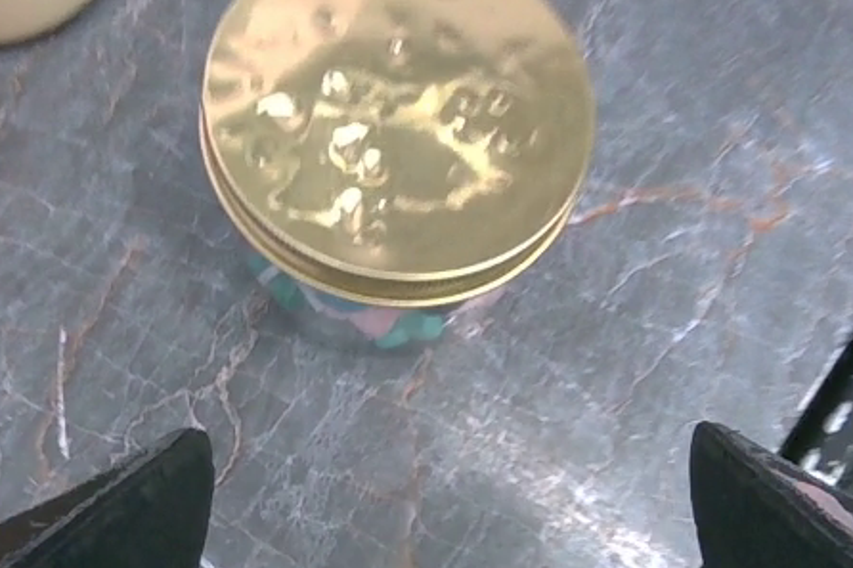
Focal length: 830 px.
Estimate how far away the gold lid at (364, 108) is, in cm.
16.8
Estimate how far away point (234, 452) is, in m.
0.21
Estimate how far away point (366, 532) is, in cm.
21.3
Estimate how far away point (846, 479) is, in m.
0.24
